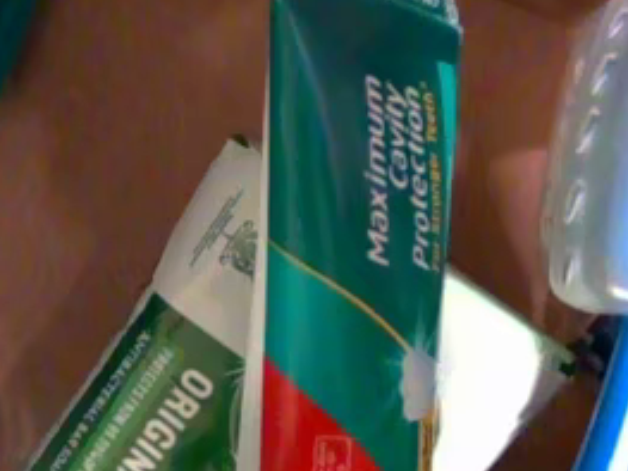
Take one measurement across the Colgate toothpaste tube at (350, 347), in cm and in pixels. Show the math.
Physical size ≈ 2.2 cm
Endpoints: (248, 340), (436, 353)
Apparent size = √((436 − 248)² + (353 − 340)²) = 188 px
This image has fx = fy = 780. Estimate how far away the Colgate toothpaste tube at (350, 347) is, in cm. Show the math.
Distance from the camera = focal length × physical size / apparent size = 780 × 2.2 / 188 = 9.1 cm
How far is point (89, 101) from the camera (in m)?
0.14
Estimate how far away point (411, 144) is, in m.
0.09
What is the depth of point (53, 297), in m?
0.14
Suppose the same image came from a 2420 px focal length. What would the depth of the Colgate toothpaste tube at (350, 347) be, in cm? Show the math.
Distance from the camera = focal length × physical size / apparent size = 2420 × 2.2 / 188 = 28.3 cm
